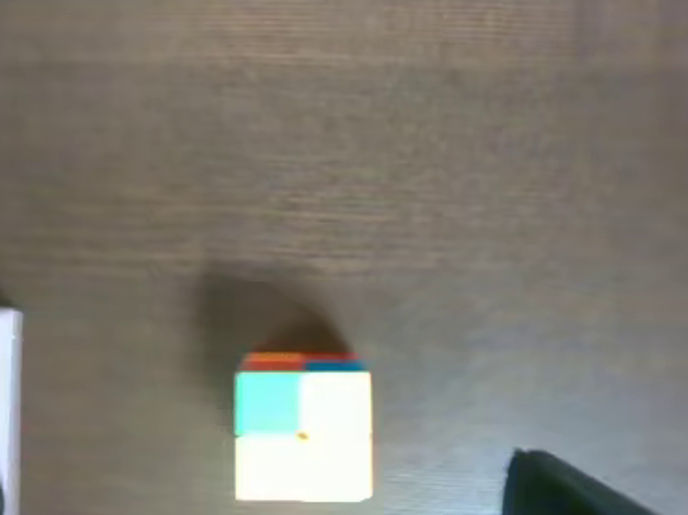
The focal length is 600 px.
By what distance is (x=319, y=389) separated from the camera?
0.230 meters

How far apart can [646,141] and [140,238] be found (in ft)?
0.785

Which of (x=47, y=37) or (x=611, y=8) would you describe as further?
(x=611, y=8)

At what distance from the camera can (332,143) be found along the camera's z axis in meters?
0.284

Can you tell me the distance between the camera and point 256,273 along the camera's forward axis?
28.0 centimetres

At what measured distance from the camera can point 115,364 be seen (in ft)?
0.897

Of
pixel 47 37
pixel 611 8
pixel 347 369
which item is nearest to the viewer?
pixel 347 369

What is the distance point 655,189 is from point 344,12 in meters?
0.166

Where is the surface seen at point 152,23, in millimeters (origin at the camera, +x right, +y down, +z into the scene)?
(-92, -113, 278)

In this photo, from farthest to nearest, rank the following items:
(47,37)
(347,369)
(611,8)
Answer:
(611,8), (47,37), (347,369)

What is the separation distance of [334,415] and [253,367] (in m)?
0.039

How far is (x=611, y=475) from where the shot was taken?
29.3 cm

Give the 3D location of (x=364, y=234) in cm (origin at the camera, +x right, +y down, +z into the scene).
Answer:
(0.8, -1.1, 28.5)

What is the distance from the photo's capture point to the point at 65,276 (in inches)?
10.71

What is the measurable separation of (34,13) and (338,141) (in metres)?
0.161

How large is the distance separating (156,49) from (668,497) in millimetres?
315

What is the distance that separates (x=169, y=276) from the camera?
10.88 inches

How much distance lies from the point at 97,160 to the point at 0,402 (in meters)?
0.122

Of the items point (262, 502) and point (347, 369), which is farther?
point (262, 502)

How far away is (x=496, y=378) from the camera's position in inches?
11.37

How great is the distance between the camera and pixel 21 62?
27.2cm

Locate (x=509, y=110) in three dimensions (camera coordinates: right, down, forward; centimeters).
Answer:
(7.5, -6.9, 29.2)
